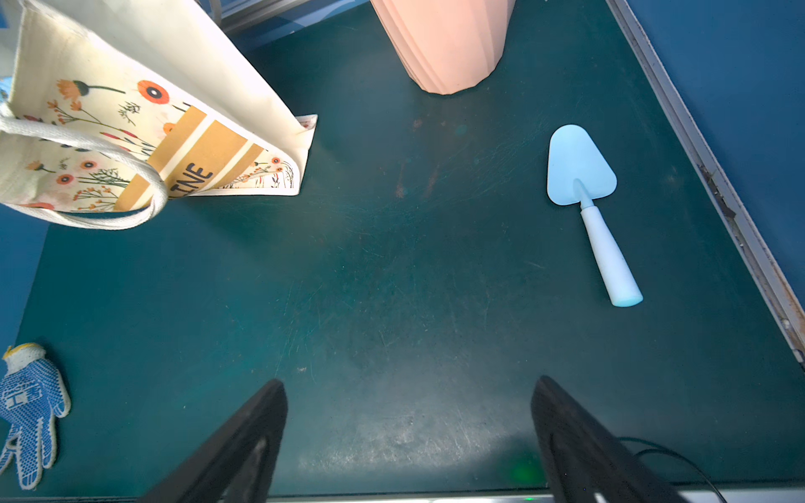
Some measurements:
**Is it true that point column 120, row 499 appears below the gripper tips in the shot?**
Yes.

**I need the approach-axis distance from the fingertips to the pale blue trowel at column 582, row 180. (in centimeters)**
To be level with the pale blue trowel at column 582, row 180, the gripper must still advance 27.0 centimeters.

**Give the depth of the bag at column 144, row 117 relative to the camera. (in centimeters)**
Seen from the camera, the bag at column 144, row 117 lies at a depth of 30.9 centimeters.

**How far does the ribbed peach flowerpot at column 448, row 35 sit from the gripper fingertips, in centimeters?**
The ribbed peach flowerpot at column 448, row 35 lies roughly 36.2 centimeters from the fingertips.

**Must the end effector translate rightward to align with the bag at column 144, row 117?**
no

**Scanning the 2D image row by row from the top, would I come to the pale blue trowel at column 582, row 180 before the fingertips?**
Yes.

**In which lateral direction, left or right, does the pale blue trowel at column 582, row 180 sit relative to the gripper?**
Relative to my fingers, the pale blue trowel at column 582, row 180 is on my right.

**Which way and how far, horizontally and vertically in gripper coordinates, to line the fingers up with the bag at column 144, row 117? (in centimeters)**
The in-plane displacement from the gripper axis to the bag at column 144, row 117 amounts to 28.8 centimeters left and 6.0 centimeters up.

